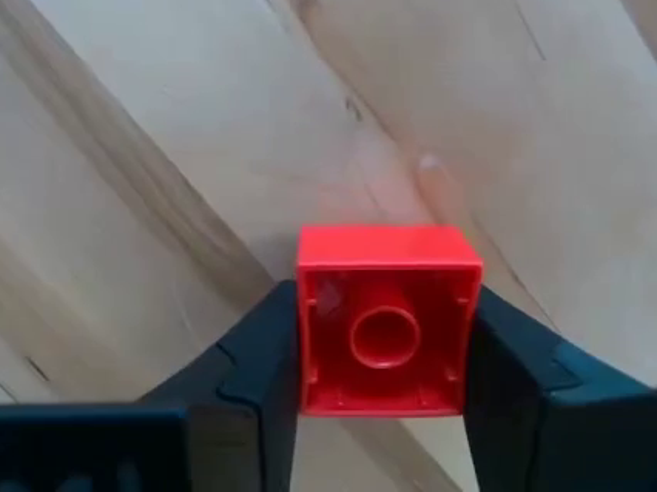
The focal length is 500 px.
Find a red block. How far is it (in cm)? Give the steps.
Position in the image: (387, 276)
Endpoints: (299, 320), (471, 320)
Size in the image = 471 - 299 = 172 px
True size: about 2.9 cm
Distance = focal length * true size / size in the image = 500 * 2.9 / 172 = 8.4 cm
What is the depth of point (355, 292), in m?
0.086
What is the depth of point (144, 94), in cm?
9.9
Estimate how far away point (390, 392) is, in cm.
9.0
